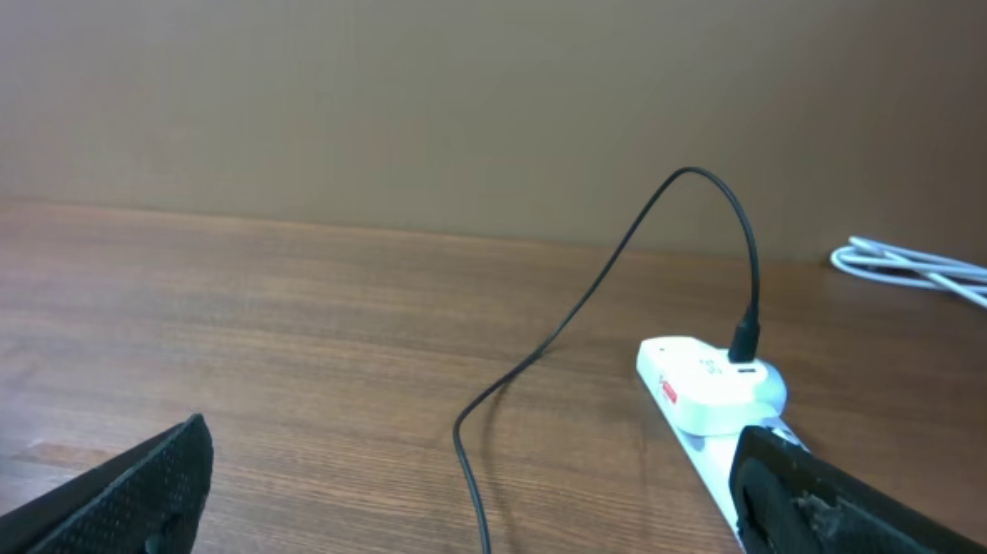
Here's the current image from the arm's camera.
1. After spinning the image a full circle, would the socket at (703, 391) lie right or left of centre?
right
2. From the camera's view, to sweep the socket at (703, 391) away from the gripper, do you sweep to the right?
yes
